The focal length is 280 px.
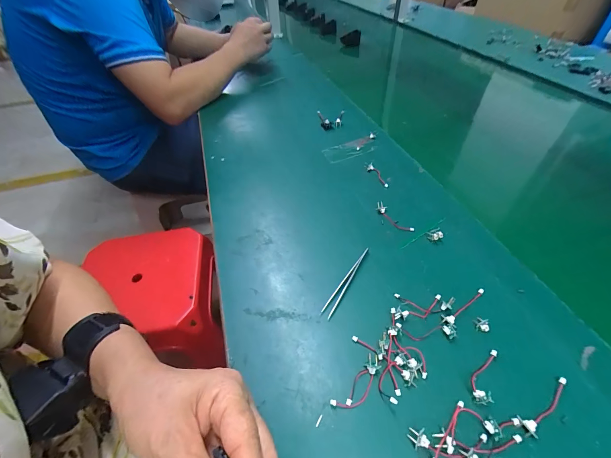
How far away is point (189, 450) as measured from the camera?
0.552 feet

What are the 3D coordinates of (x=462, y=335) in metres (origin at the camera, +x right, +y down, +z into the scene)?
(0.154, 0.104, 0.279)

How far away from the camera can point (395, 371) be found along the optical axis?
258 millimetres

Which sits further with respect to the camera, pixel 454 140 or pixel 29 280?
pixel 454 140

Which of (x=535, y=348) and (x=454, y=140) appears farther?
(x=454, y=140)

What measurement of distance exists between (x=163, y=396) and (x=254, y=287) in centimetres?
15.3

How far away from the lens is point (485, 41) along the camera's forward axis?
1.16 metres

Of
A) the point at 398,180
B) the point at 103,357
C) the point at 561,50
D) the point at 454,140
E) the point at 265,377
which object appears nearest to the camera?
the point at 103,357

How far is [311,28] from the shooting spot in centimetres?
149.6

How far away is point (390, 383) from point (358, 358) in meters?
0.03

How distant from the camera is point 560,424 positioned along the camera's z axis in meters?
0.23

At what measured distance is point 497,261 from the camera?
1.114ft

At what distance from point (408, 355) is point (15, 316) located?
344 millimetres

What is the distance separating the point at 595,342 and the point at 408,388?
195 mm

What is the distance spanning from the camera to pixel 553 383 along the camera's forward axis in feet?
0.82

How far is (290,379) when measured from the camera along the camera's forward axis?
26.0 cm

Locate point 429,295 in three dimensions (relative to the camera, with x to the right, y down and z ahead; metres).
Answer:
(0.135, 0.072, 0.309)

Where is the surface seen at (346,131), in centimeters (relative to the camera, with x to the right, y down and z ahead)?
(8.5, -20.3, 59.4)

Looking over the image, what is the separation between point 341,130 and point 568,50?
106.1 centimetres

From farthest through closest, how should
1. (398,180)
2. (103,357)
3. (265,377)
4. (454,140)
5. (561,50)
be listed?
(454,140) > (561,50) > (398,180) > (265,377) > (103,357)

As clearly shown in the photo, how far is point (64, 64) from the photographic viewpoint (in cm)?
71.5

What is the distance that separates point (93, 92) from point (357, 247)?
83.2 cm

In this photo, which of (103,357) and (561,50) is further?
(561,50)
